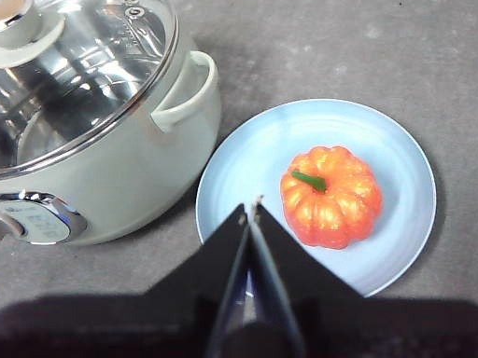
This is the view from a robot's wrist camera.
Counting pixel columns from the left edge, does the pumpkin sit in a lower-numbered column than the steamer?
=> No
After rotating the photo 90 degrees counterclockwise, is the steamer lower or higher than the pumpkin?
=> Lower
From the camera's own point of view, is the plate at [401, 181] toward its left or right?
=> Right
